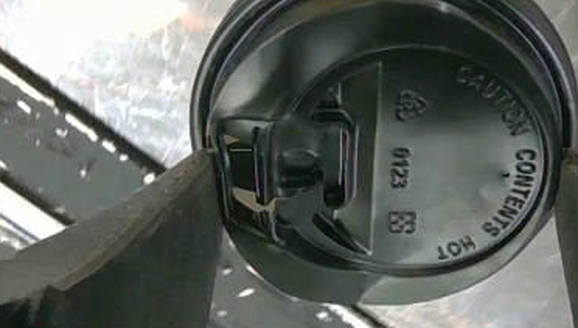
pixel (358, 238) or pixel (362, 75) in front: Pixel (362, 75).
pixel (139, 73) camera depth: 0.320m.
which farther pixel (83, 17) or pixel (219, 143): Pixel (83, 17).
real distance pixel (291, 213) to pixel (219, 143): 0.022m.
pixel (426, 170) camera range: 0.143m.
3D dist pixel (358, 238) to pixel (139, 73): 0.195m.
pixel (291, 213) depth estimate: 0.150m.
